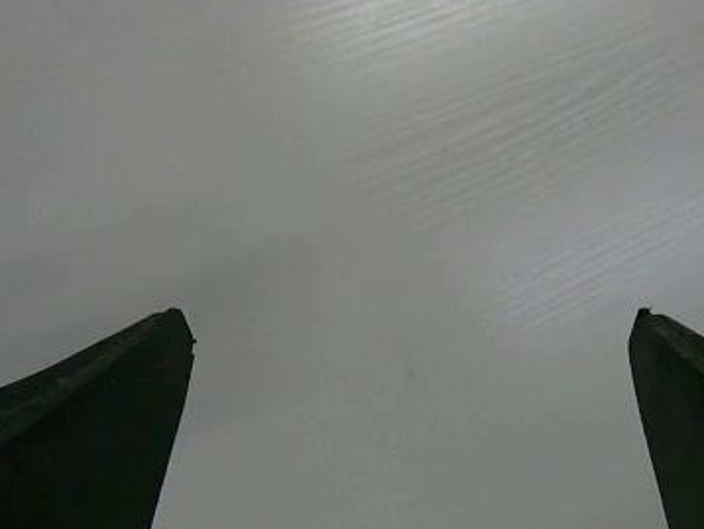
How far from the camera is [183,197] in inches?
12.30

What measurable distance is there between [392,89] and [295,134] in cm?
4.4

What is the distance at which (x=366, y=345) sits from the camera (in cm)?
34.1

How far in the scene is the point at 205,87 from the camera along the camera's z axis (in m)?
0.30

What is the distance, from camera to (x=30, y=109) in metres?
0.29

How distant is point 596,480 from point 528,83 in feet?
0.66

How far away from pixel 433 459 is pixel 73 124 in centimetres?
21.0

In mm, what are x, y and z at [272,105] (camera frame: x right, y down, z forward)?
(-31, -63, 310)

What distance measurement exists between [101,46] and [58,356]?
122 mm

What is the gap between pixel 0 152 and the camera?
0.974 feet

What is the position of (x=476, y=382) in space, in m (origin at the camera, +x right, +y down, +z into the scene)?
(0.058, 0.054, 0.355)

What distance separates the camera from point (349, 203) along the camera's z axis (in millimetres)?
325

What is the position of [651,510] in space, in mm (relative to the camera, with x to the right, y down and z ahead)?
(157, 129, 391)

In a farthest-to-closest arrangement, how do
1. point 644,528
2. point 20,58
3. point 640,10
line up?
1. point 644,528
2. point 640,10
3. point 20,58

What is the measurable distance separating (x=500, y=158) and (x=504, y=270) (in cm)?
5.1

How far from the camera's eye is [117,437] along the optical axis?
0.12 meters

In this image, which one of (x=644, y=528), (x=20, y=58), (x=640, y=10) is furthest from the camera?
(x=644, y=528)

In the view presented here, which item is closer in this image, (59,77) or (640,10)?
(59,77)

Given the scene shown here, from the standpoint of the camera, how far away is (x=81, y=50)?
0.29 meters

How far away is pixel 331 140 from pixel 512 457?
175mm

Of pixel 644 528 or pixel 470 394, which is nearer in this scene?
pixel 470 394

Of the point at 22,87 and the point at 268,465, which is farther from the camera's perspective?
the point at 268,465

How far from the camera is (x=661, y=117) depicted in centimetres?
34.1
